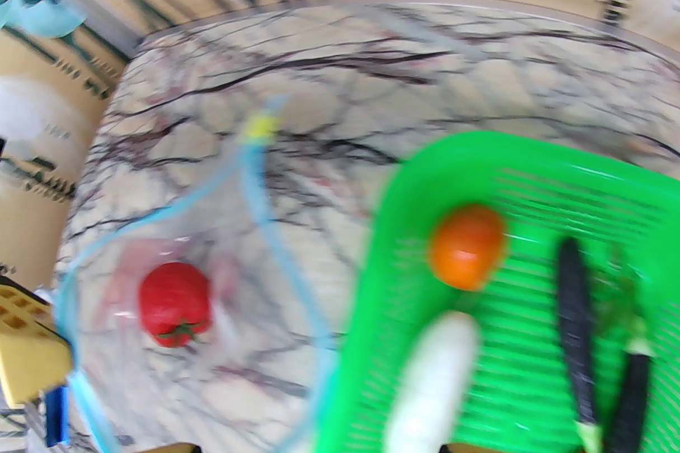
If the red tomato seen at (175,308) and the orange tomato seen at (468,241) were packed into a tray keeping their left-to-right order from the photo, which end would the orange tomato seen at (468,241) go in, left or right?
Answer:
right
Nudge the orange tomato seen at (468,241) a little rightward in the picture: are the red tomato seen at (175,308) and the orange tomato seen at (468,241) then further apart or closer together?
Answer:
further apart
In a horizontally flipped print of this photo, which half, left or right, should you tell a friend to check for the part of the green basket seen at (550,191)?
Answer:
left
